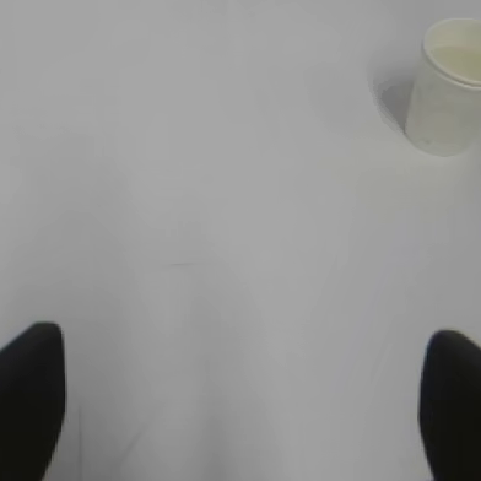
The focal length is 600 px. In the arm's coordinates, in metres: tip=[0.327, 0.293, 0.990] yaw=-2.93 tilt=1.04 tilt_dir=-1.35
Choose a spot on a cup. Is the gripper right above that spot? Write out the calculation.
Cup: pixel (460, 86)
Where the gripper would land: below the picture
Gap right in the picture ≈ 0.151 m
Gap up in the picture ≈ 0.278 m
Picture right, in the arm's axes = (cos(yaw), sin(yaw)) = (cos(-2.93), sin(-2.93)) = (-0.978, -0.210)
Picture up, in the arm's axes = (-sin(yaw), cos(yaw)) = (0.210, -0.978)
Move = gap right × picture right + gap up × picture up = 0.151 × (-0.978, -0.210) + 0.278 × (0.210, -0.978) = (-0.089, -0.304) m
Target = tip + move = (0.327, 0.293) + (-0.089, -0.304) = (0.238, -0.011) m
Distance to move = √((-0.089)² + (-0.304)²) = 0.317 m
Lined up (within 0.02 m)? 0.317 ≥ 0.02, so no
